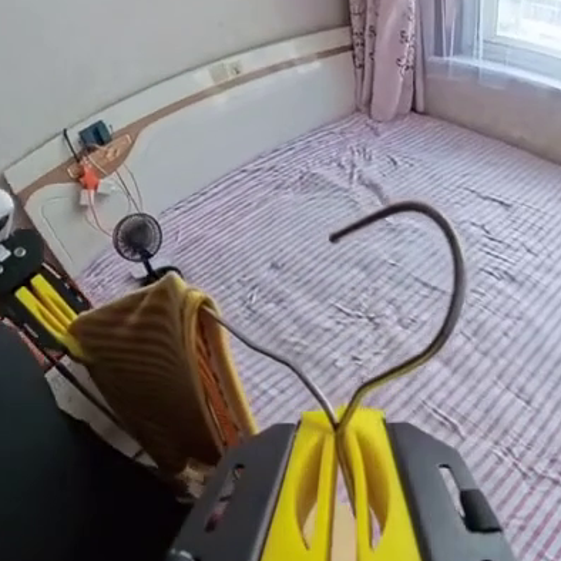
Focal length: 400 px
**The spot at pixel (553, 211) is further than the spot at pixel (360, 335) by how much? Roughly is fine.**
11in

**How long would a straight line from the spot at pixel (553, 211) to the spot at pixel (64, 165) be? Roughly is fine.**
73in

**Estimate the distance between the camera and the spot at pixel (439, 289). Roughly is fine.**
45in

